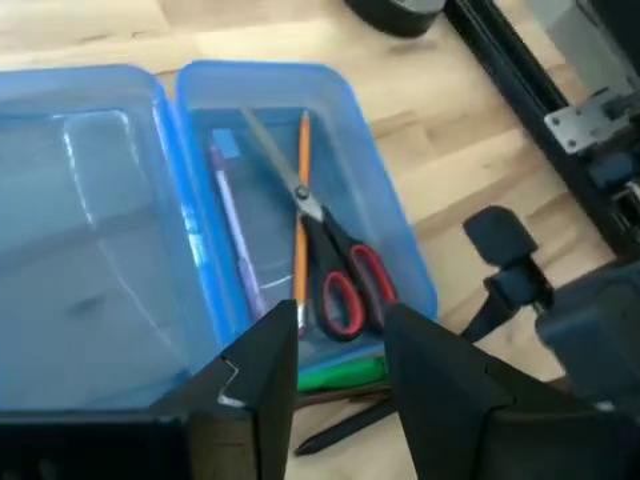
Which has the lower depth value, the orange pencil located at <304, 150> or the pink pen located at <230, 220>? pink pen
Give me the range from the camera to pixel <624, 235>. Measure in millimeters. 464
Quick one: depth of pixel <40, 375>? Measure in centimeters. 23.0
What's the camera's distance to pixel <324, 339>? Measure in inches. 12.0
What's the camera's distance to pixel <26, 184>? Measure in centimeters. 26.7
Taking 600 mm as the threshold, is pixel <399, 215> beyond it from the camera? Nope
